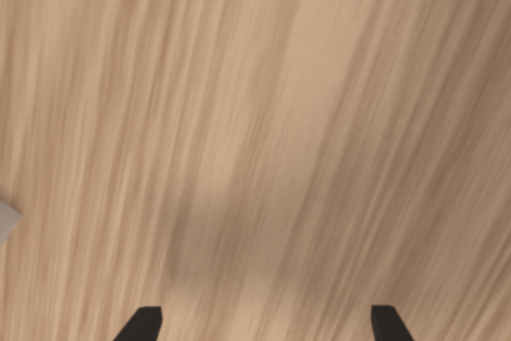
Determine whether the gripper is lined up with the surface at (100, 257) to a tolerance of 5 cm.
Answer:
No.
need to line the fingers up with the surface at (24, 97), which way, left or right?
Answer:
Left.
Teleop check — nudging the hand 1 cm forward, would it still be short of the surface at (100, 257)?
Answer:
Yes.
